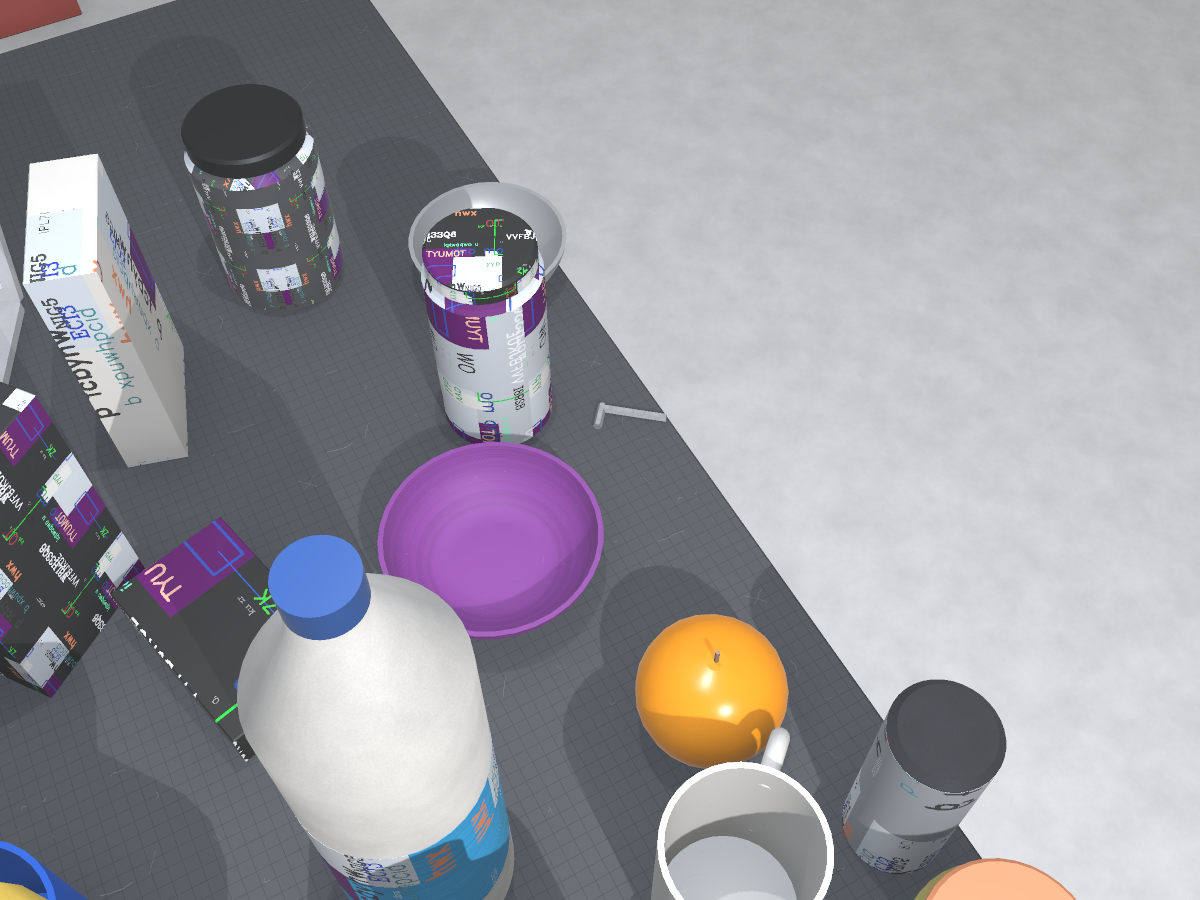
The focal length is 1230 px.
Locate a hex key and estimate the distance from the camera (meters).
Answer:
(624, 412), 0.807 meters

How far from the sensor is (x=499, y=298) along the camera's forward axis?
0.678m

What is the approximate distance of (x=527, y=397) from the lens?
29.83 inches

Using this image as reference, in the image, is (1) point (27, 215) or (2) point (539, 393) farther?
(2) point (539, 393)

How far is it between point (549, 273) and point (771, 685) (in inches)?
13.40

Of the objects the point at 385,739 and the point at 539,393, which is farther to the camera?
the point at 539,393

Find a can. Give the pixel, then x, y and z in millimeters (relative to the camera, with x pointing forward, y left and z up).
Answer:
[922, 775], at (535, -141, -142)

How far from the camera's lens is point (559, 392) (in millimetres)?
822

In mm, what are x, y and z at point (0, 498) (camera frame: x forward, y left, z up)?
(602, 294, -24)

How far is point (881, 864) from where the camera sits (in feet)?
2.066

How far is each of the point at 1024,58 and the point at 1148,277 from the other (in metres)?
0.530

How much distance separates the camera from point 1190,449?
5.556 ft

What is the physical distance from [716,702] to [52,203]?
45.2 cm

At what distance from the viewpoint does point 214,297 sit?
87.1 centimetres

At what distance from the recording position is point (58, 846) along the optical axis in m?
0.651

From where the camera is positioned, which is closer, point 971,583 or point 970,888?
point 970,888

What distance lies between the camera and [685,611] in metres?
0.728

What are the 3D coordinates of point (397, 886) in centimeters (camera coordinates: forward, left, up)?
(52.5, 8.7, -18.7)

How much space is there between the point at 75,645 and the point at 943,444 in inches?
50.00
